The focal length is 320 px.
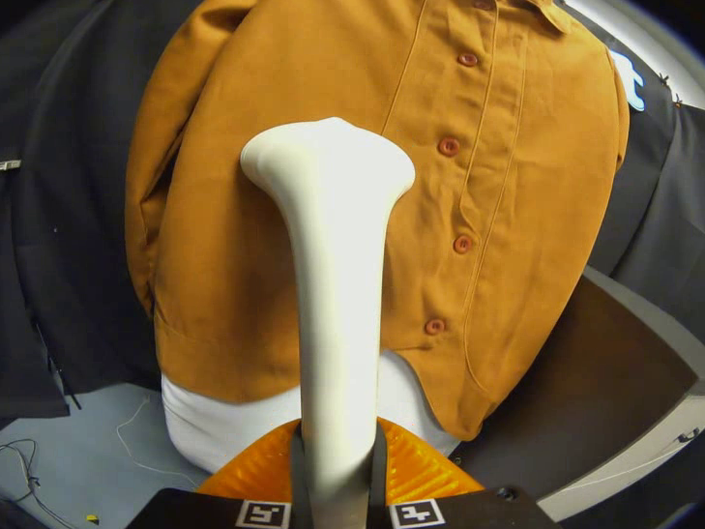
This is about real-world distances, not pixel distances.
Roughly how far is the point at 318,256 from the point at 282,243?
0.314 feet

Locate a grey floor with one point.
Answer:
(93, 472)

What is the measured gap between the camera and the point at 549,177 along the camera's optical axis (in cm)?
21.5

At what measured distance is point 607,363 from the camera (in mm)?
171

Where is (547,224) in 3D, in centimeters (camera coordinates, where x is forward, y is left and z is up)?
(22.5, -16.1, 4.1)

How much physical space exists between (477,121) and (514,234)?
0.10 m

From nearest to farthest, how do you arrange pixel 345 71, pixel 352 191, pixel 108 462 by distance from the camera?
1. pixel 352 191
2. pixel 345 71
3. pixel 108 462

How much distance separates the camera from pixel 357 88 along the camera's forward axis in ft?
0.63

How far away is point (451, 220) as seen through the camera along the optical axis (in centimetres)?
22.1

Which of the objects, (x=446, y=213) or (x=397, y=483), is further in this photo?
(x=446, y=213)

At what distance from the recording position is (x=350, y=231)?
12.6 centimetres

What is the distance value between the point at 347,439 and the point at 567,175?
0.889 ft

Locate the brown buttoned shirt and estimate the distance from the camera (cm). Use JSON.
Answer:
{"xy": [257, 250], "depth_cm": 21.1}

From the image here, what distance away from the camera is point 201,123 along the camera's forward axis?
17.6 cm

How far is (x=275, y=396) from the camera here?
0.796 ft

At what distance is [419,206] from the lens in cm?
21.7

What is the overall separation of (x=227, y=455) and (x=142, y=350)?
0.78m

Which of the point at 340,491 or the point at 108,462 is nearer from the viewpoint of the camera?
the point at 340,491

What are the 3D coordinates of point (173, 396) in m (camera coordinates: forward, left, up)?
(0.246, 0.174, -0.143)
